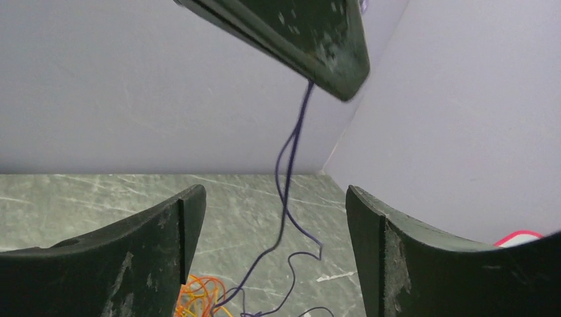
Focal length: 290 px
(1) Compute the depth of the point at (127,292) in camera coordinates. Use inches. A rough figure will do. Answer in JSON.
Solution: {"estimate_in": 3}
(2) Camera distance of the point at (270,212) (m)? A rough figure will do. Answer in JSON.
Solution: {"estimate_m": 0.56}
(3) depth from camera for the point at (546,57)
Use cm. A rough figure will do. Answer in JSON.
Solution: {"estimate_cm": 41}
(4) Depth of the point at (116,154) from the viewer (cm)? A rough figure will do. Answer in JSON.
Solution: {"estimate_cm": 50}
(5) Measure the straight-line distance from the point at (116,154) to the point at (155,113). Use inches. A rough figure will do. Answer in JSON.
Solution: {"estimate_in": 4}
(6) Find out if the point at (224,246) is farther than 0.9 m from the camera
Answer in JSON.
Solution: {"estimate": false}
